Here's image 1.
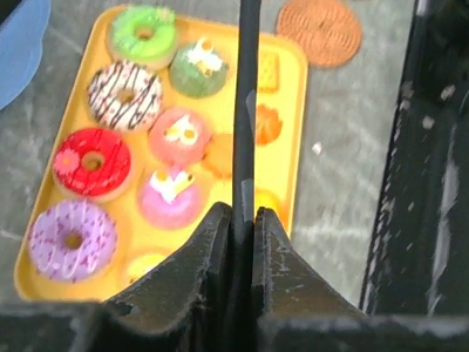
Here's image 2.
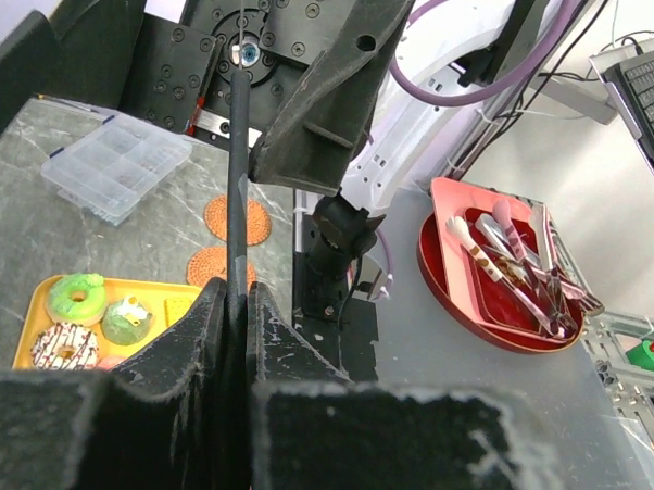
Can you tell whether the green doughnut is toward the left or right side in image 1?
left
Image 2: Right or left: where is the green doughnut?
left
